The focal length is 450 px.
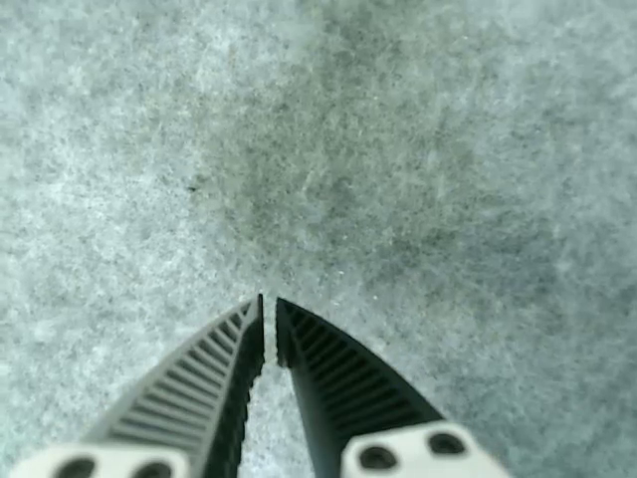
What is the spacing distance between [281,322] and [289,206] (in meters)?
0.032

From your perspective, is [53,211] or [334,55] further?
[53,211]

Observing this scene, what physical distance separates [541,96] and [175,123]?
0.314 feet

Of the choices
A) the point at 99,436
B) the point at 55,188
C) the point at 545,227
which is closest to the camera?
the point at 99,436

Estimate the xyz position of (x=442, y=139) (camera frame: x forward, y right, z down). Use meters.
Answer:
(0.117, 0.035, -0.024)

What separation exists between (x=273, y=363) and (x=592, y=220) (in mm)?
95

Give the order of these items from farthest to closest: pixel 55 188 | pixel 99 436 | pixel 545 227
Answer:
pixel 55 188 > pixel 545 227 > pixel 99 436

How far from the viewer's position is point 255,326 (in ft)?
0.362

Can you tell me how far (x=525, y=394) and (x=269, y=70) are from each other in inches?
4.41

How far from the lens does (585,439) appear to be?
0.408ft

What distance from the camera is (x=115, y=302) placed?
140 mm

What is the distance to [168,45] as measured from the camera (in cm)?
12.3

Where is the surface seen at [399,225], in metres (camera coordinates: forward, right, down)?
(0.122, 0.025, -0.002)

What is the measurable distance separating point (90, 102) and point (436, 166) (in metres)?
0.098

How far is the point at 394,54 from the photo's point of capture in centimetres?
11.5

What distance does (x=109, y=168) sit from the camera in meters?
0.133

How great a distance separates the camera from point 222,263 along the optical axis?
0.433 ft

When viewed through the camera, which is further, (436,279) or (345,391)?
(436,279)

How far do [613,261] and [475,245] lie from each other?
0.111 feet

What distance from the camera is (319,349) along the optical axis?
10.2 centimetres

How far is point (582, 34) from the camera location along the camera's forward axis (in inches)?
4.25

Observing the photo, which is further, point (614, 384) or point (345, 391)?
point (614, 384)

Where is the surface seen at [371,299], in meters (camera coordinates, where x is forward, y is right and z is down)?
(0.127, 0.018, 0.018)
